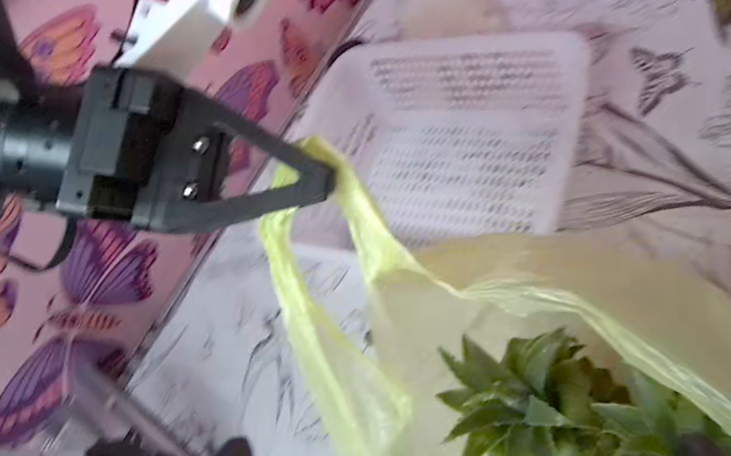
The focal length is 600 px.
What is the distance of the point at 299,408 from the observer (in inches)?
27.81

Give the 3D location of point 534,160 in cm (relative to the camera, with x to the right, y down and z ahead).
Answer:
(19.1, -7.2, 65.9)

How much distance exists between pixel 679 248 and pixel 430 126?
0.35m

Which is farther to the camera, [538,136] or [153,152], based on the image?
[538,136]

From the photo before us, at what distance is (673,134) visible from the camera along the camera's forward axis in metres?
0.57

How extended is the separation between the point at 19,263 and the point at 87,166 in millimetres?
640

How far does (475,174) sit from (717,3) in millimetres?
362

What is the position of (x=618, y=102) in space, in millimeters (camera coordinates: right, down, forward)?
(281, -130, 628)

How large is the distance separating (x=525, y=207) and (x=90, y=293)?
0.61 m

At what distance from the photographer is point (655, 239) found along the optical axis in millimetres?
541

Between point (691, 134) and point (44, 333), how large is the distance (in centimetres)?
82.6

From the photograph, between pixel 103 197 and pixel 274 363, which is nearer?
pixel 103 197

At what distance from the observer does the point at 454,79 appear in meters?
0.71

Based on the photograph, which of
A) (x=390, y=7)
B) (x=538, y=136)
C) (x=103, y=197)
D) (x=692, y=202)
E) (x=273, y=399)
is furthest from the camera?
(x=390, y=7)

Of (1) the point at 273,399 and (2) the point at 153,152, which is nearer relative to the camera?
(2) the point at 153,152

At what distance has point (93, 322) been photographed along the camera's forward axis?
3.029 feet

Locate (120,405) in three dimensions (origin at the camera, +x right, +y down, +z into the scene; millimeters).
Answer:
(-300, 200, 869)

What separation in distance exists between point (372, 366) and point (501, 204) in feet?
1.18

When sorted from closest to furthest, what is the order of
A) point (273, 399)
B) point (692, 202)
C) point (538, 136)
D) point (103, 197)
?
point (103, 197)
point (692, 202)
point (538, 136)
point (273, 399)

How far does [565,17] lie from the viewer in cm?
72.5

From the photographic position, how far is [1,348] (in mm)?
860

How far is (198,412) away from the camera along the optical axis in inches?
31.17

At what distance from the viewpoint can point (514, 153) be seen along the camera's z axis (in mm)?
676
